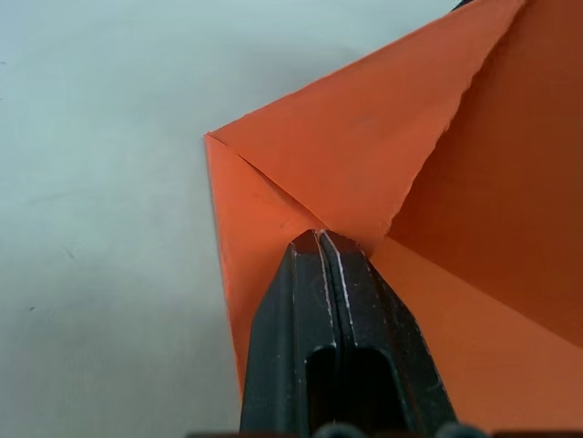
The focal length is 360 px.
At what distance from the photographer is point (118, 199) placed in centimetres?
10.7

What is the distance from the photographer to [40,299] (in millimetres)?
87

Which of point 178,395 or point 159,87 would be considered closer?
point 178,395

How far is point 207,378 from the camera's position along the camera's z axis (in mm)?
86

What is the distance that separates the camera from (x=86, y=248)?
0.097m

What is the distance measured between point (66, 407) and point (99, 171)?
0.214 ft

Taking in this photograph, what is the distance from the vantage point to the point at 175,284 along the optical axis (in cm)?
9.7

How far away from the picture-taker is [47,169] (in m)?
0.105

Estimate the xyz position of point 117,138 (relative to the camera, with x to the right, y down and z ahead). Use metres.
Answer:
(-0.057, -0.026, 0.117)

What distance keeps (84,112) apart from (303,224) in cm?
8.2

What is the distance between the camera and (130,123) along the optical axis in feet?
0.398

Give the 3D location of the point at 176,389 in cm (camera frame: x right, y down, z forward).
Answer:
(-2.7, 4.0, 8.3)

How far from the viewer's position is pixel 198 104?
13.2 cm

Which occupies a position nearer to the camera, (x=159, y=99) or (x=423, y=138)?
(x=423, y=138)

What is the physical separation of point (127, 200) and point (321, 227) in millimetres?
58

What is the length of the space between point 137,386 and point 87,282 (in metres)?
0.030

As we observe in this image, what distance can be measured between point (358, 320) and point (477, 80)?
0.061 metres

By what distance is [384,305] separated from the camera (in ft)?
0.216

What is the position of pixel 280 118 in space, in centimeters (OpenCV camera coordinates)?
(-0.4, -3.3, 11.7)
